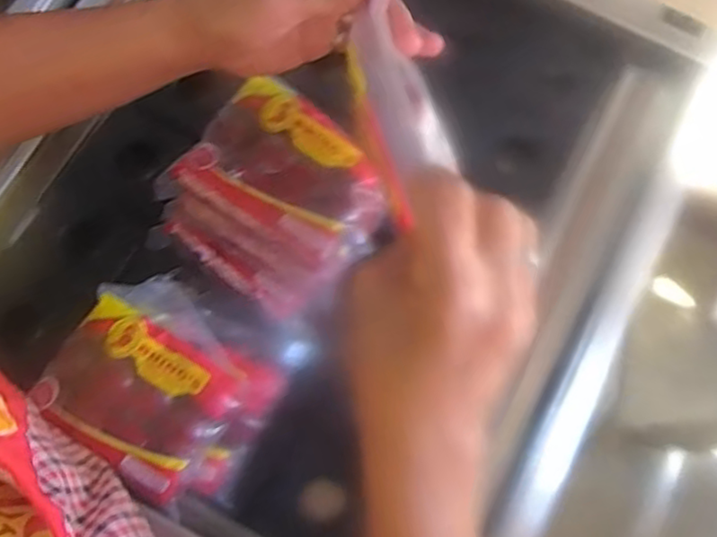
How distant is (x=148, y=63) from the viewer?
14.91 inches

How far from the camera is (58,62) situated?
1.211ft

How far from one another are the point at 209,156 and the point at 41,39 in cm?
13.7

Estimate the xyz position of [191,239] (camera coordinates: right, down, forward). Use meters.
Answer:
(-0.132, -0.023, 0.525)

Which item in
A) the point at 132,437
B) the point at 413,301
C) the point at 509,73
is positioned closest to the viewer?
the point at 413,301

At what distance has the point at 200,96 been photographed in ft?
1.949

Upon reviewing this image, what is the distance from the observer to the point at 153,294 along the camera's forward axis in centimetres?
51.1

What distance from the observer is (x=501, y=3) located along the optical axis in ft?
2.044

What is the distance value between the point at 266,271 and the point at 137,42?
197 mm

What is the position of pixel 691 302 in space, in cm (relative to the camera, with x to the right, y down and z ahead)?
(66.0, 6.7, 131.4)

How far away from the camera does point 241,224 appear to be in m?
0.475

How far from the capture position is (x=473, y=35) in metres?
0.644

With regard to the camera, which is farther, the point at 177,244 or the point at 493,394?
the point at 177,244

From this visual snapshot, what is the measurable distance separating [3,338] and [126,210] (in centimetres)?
14.7

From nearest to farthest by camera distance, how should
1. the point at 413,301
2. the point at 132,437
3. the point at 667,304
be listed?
the point at 413,301
the point at 132,437
the point at 667,304

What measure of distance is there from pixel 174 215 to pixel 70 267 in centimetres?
12.4

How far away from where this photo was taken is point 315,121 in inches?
19.38

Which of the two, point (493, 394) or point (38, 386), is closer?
point (493, 394)

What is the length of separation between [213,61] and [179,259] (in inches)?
7.93

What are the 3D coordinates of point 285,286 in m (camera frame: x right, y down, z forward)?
(-0.056, 0.013, 0.508)

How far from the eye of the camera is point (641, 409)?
1.292 meters

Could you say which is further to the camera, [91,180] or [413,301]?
[91,180]

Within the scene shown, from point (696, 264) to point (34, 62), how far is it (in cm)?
131.0
